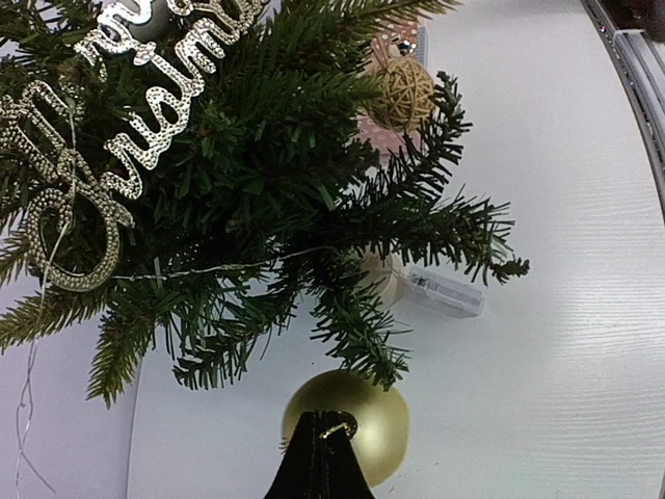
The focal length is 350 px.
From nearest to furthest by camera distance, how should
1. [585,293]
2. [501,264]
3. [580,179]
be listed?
[501,264]
[585,293]
[580,179]

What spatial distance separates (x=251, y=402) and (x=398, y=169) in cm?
33.7

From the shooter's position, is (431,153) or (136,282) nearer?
(136,282)

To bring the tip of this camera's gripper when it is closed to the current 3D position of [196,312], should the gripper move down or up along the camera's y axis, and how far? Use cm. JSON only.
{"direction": "up", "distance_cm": 2.8}

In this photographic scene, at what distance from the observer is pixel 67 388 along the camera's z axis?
1.337ft

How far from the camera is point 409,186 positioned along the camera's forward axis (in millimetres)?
179

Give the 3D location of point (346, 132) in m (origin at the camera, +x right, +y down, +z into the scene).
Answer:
(0.007, -0.034, 0.104)

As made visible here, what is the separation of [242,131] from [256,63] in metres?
0.033

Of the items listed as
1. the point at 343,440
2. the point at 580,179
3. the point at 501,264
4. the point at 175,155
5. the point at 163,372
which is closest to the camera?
the point at 343,440

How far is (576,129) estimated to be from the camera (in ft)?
1.049

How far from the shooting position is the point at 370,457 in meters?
0.108

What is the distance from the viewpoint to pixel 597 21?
33.8 cm

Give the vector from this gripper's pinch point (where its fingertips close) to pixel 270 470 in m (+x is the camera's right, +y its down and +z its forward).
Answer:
(-0.061, 0.209, 0.258)

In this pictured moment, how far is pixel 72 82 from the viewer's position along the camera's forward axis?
0.076m

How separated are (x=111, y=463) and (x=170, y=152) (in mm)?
615

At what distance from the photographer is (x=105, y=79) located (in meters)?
0.080

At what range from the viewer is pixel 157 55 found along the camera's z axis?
8.6 cm

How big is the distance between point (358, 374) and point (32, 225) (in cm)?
12.1

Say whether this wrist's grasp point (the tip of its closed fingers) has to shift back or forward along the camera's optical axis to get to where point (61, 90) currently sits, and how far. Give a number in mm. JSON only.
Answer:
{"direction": "back", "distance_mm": 17}

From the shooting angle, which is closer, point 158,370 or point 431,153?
point 431,153

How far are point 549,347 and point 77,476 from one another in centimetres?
66.9

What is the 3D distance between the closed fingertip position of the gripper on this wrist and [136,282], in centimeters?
7.5

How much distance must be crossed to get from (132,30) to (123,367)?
13.1 centimetres

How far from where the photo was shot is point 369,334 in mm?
135

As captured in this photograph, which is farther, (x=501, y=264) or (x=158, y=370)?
(x=158, y=370)

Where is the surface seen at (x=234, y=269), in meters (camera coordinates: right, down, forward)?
(-0.033, 0.010, 0.128)

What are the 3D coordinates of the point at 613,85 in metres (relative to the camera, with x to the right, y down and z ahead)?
(0.361, -0.196, 0.307)
